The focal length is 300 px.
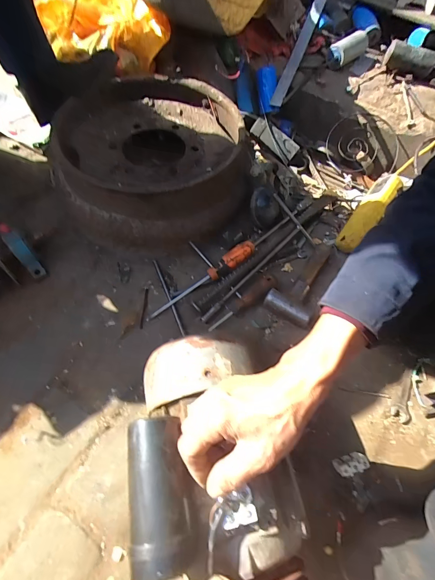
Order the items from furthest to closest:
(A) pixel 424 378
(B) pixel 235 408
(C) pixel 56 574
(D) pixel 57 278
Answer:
(D) pixel 57 278, (A) pixel 424 378, (C) pixel 56 574, (B) pixel 235 408

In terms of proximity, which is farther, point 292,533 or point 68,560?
point 68,560

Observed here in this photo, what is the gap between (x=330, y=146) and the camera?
2.480ft

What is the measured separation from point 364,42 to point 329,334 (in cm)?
85.8

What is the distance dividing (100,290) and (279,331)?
364mm

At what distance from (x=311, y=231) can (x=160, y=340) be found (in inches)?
16.94

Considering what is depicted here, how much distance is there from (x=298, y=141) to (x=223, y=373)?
71.2 cm

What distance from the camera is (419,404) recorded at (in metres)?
0.526

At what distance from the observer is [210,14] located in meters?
0.680

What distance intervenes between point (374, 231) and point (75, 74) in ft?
2.342

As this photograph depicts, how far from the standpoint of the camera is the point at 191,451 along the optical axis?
0.273 metres

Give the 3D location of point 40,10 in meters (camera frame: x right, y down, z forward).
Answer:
(-0.418, -0.661, 0.721)

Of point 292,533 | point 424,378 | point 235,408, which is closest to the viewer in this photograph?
point 235,408

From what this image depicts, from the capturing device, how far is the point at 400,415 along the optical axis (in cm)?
51.6

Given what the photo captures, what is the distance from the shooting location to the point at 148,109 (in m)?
0.758

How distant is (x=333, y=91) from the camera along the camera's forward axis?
744mm

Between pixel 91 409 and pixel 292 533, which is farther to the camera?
pixel 91 409

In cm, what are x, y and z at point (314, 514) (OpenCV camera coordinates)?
(14.3, 33.0, 44.8)

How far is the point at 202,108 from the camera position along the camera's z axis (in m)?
0.744

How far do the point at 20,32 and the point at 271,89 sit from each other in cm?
55.8

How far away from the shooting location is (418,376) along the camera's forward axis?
54.6 centimetres

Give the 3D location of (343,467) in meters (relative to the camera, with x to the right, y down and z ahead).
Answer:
(0.186, 0.262, 0.449)
